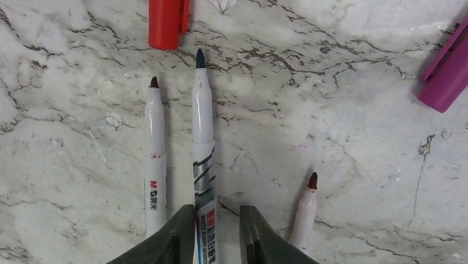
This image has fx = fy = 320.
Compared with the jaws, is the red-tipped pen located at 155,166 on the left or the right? Looks like left.
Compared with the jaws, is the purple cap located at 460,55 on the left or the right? Looks like right.
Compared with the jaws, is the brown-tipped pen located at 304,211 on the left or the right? Looks like right.
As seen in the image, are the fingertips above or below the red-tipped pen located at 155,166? In the image, the fingertips are below the red-tipped pen located at 155,166.
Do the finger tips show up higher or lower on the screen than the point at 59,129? The finger tips are lower in the photo.
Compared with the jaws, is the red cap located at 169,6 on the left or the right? Looks like left.
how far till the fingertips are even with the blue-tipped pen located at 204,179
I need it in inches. 0.2 inches or so.
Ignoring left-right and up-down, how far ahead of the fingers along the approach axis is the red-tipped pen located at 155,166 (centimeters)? About 1.1 centimeters along the axis.
